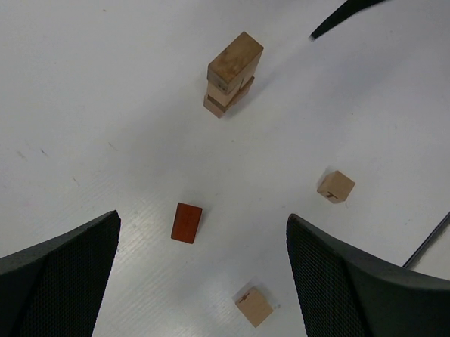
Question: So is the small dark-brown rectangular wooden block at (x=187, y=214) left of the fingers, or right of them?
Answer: The small dark-brown rectangular wooden block at (x=187, y=214)? left.

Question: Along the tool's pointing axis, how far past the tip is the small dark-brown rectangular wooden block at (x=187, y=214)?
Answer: Around 0.115 meters forward.

